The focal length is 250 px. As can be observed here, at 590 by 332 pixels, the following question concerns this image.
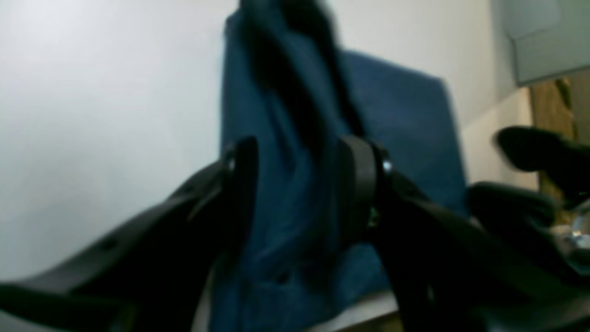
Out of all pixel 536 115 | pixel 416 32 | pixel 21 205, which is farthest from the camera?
pixel 536 115

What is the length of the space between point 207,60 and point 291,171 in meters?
0.08

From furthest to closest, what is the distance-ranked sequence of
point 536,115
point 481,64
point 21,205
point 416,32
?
point 536,115 → point 481,64 → point 416,32 → point 21,205

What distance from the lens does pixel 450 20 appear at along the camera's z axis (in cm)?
32.9

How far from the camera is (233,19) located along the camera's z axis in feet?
0.48

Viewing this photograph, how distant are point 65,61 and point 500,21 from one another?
639mm

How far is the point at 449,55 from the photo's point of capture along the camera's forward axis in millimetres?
313

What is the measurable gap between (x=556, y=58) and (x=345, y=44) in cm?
49.8

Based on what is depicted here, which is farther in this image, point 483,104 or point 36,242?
point 483,104

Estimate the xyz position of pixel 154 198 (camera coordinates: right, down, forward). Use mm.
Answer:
(-68, 14, 116)

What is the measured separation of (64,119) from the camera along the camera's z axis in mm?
102

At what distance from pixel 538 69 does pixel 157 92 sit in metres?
0.64

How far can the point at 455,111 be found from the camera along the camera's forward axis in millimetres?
301

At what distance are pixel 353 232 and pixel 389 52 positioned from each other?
0.683 feet

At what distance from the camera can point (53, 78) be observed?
10.1 cm

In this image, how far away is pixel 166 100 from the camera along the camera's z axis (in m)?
0.12

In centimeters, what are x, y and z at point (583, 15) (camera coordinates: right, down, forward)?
(47.3, -25.6, 40.2)

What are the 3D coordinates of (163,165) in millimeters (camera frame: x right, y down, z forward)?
(-65, -1, 120)

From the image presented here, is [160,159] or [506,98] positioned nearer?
[160,159]

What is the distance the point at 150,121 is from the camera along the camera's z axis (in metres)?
0.12

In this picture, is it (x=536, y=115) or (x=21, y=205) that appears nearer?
(x=21, y=205)

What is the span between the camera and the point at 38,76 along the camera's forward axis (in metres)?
0.10

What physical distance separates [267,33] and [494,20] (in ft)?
1.69
